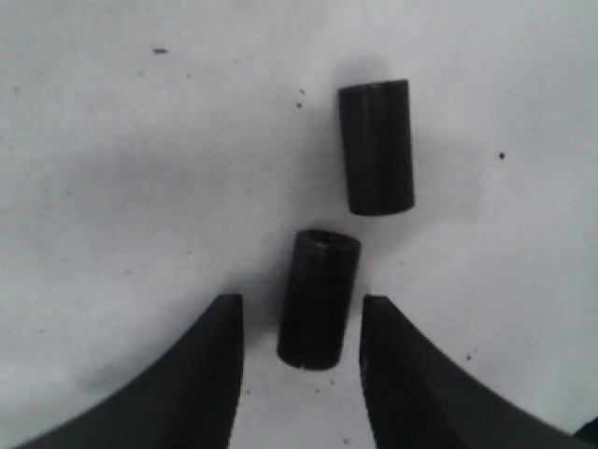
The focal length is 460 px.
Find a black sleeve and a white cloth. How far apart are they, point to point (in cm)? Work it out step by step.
Black sleeve: pixel (318, 296), depth ~ 11.7 cm
White cloth: pixel (113, 169), depth ~ 11.0 cm
Offset in the image plane ~ 5.8 cm
Depth offset = 11.7 - 11.0 = 0.7 cm
Total distance = sqrt(offset in the image plane**2 + depth offset**2) = sqrt(5.8**2 + 0.7**2) = 5.8 cm
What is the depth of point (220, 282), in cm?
12.5
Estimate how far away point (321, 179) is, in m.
0.13
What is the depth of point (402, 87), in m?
0.12
